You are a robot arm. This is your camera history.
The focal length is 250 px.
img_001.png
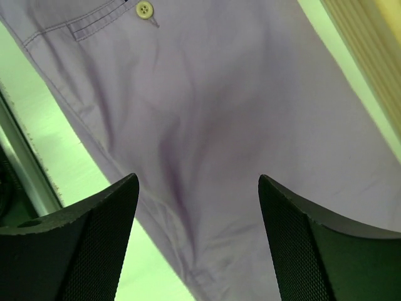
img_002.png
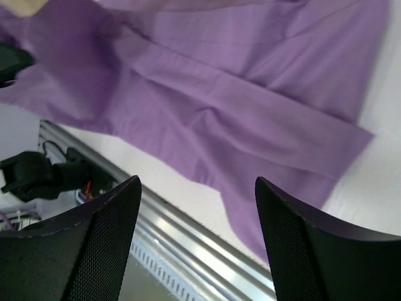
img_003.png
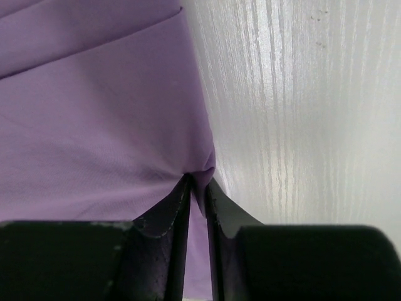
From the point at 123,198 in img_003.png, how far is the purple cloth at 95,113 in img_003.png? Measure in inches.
2.3
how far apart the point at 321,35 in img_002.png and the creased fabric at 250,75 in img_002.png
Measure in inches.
2.9
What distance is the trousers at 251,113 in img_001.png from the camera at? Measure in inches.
8.8
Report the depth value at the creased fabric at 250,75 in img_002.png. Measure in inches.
10.2
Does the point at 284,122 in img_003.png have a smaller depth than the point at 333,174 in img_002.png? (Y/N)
Y
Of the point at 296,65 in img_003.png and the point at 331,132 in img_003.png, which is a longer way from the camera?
point at 331,132 in img_003.png
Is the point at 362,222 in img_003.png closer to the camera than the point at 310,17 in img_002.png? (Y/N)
Y
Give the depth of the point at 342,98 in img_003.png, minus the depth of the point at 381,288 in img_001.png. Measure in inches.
3.0
